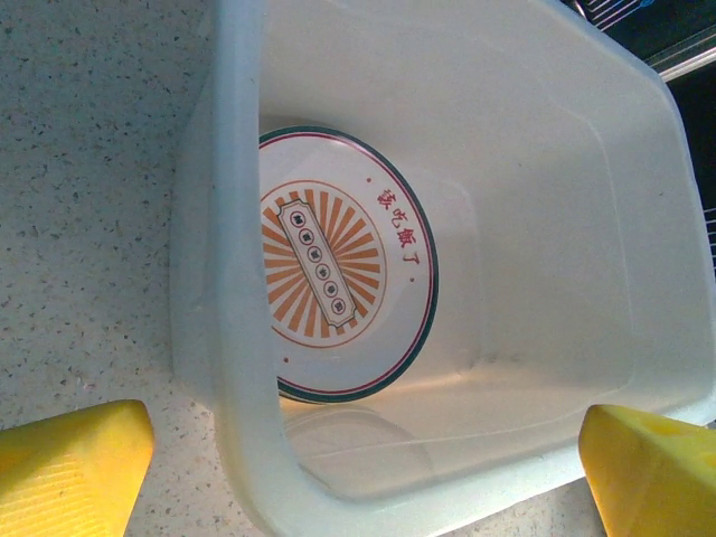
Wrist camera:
What's the spatial distance between pixel (404, 293) and the sunburst plate @ (337, 263)?
a. 2.7 cm
b. 0.6 cm
c. 1.2 cm
d. 5.8 cm
d
What's the spatial distance between the plastic bin @ (229, 224) and pixel (685, 449)?
a. 10.0 cm
b. 4.7 cm
a
What's the spatial distance between pixel (153, 197) and pixel (511, 234)?
a. 52.8 cm
b. 29.3 cm
c. 95.2 cm
b
What's the spatial distance between pixel (703, 262) and pixel (39, 282)?
a. 40.2 cm
b. 83.3 cm
a
Out of the plastic bin @ (229, 224) and the sunburst plate @ (337, 263), which is closer in?
a. the plastic bin
b. the sunburst plate
a
Say which is nearer to the lens: pixel (404, 293) or pixel (457, 328).
a. pixel (457, 328)
b. pixel (404, 293)
b
